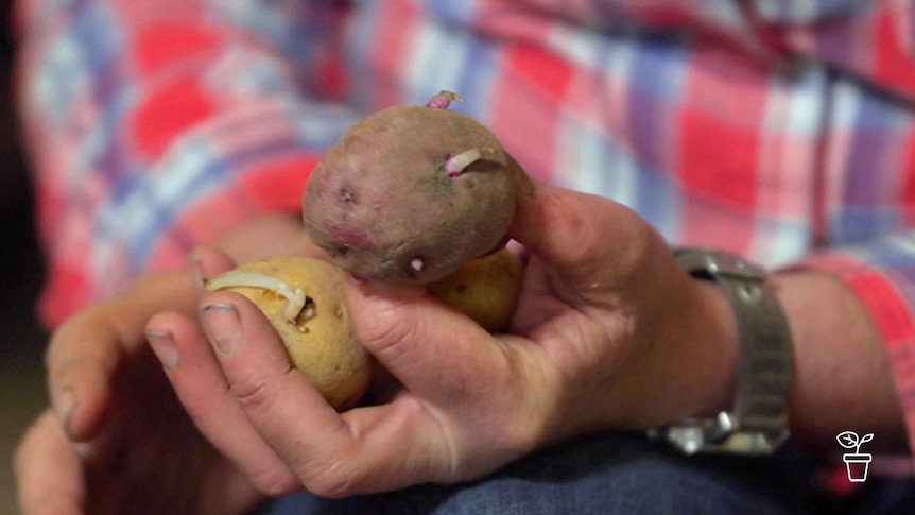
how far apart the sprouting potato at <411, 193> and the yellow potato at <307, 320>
6.4 cm.

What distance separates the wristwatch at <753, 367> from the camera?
49.9 cm.

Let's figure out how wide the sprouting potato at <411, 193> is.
4.8 cm.

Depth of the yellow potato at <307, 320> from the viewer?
43.0 cm.

